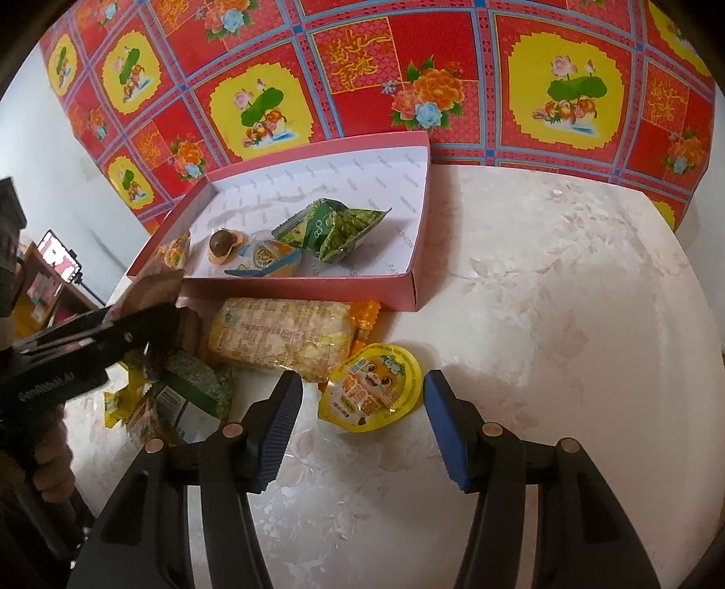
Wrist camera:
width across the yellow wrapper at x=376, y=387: 0.039 metres
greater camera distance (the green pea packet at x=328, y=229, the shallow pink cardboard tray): the shallow pink cardboard tray
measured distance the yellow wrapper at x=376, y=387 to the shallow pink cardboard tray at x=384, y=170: 0.202 metres
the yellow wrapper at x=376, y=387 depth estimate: 0.112 metres
